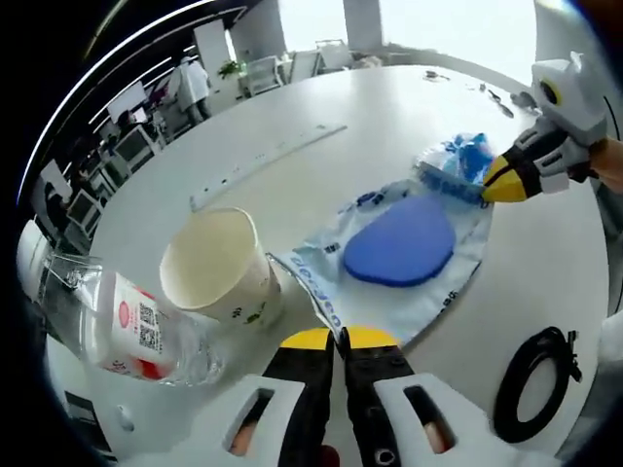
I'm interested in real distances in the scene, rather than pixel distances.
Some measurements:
Measured point to point, the point at [468, 312] and the point at [467, 346] are 2.9 centimeters apart.
Straight-line distance, the point at [350, 273] to the point at [289, 294]: 5.5 centimeters.
From the lens, the point at [468, 312] is about 13.5 centimeters away.
Of the point at [350, 273] and the point at [283, 126], the lower depth value goes to the point at [350, 273].
